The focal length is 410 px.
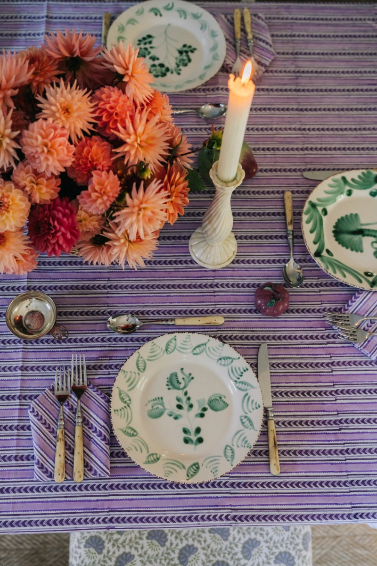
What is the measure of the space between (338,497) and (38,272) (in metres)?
0.64

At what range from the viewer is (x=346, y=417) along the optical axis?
2.28 feet

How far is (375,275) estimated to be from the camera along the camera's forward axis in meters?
0.74

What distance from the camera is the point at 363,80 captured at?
0.92m

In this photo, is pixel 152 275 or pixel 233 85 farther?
pixel 152 275

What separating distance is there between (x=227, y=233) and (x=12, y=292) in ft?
1.30

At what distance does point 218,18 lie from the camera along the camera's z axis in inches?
36.4

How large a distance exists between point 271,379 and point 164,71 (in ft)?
2.20

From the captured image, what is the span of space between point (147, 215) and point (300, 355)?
402 millimetres

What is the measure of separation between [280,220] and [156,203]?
1.28 ft

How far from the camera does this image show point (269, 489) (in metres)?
0.65

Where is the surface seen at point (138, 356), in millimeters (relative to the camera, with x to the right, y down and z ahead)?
(-83, 121, 671)

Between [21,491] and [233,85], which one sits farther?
[21,491]

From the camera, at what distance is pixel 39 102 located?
51 centimetres

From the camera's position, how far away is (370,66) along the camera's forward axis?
94cm

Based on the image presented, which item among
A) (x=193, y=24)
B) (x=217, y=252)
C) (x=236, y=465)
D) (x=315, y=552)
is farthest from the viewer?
(x=315, y=552)

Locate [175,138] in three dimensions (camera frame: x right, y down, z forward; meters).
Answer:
(-0.02, -0.19, 0.54)

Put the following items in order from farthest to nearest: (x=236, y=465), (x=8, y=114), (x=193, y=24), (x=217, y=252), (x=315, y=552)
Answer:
(x=315, y=552) → (x=193, y=24) → (x=217, y=252) → (x=236, y=465) → (x=8, y=114)

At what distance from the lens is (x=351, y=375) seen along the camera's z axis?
2.35ft

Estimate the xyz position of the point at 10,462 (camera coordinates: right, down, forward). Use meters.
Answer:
(-0.28, 0.29, 0.65)

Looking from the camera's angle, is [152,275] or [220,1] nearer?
[152,275]

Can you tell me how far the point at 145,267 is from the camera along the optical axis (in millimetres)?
765

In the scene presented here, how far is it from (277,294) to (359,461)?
305mm
